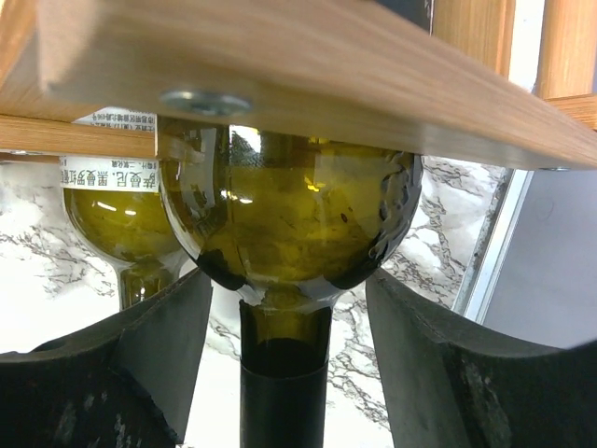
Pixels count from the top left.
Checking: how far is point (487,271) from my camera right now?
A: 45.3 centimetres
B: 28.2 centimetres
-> B
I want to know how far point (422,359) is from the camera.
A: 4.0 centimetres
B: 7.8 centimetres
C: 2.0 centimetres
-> B
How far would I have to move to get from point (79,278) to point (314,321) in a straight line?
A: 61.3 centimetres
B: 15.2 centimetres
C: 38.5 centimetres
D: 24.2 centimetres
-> D
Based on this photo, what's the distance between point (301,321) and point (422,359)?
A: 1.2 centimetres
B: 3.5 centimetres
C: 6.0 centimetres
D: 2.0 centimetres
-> B
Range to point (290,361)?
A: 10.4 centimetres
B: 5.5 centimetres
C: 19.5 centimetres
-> A
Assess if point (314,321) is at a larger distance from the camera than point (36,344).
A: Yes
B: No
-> B
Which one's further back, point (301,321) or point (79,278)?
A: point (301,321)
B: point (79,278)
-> B
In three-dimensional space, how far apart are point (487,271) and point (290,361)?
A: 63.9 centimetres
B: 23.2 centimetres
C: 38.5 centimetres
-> B
